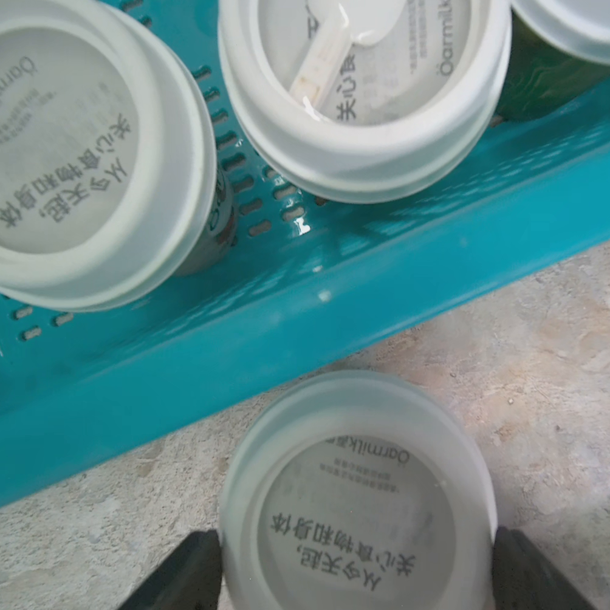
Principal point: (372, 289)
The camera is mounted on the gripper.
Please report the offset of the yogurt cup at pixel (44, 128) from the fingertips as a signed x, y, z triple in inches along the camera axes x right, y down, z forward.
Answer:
(-2.8, -3.5, -0.1)
